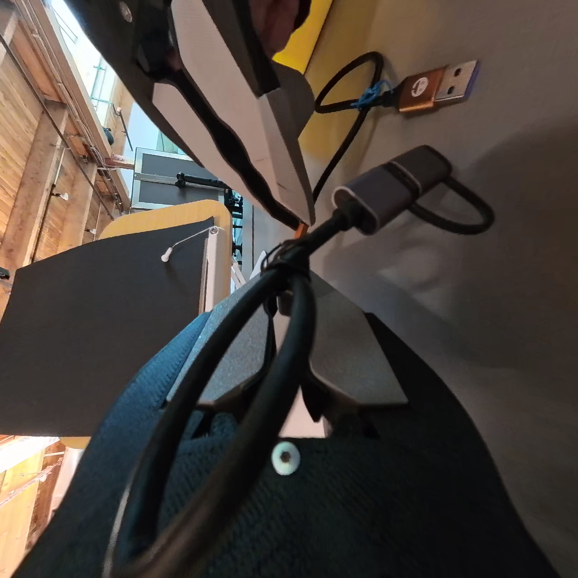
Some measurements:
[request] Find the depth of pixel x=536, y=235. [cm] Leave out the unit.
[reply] 7.7
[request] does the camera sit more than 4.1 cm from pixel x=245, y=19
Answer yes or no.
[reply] Yes.
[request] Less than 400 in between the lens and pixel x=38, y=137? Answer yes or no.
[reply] Yes.
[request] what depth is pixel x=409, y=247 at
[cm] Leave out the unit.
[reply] 12.5
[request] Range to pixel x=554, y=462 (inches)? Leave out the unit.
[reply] 2.8
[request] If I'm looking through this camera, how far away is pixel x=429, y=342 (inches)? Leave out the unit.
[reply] 4.4
